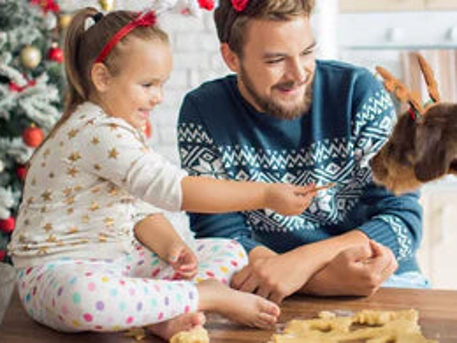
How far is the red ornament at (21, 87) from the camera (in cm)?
292.5
